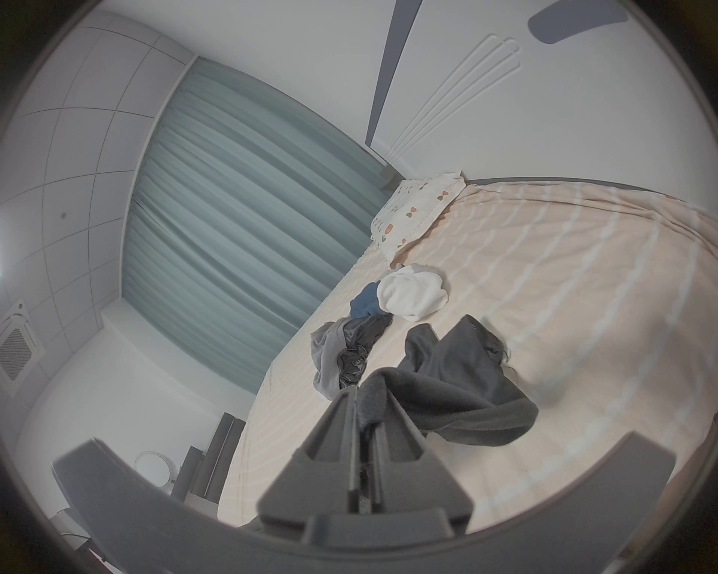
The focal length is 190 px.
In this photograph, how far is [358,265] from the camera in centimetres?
124.5

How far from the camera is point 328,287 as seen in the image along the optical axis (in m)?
1.812

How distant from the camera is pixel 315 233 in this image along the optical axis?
1594 millimetres

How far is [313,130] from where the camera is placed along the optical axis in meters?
1.245

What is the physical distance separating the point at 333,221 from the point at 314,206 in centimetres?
20.0

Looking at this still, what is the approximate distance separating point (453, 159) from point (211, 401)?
3413mm

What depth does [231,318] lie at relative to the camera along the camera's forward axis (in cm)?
195.5

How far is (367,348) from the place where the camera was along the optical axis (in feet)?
1.756

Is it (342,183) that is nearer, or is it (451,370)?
(451,370)

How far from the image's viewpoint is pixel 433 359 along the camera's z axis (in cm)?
27.2

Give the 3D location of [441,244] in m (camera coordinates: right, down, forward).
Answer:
(0.251, -0.129, 0.551)

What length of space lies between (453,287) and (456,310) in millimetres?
64

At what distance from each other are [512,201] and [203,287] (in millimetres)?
2523

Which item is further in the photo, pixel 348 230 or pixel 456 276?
pixel 348 230

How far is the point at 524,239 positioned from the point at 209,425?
361.6cm

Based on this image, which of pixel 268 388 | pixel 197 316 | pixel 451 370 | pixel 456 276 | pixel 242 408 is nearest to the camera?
pixel 451 370

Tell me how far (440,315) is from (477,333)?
155 millimetres

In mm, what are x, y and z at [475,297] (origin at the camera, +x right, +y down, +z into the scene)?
(224, 20, 337)

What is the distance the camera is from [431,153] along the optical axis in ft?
1.944

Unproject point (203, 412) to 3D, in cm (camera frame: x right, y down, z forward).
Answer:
(-224.3, 181.8, 204.2)

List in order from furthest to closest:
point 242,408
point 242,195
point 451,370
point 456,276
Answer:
point 242,408 → point 242,195 → point 456,276 → point 451,370

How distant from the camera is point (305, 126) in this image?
4.027 feet
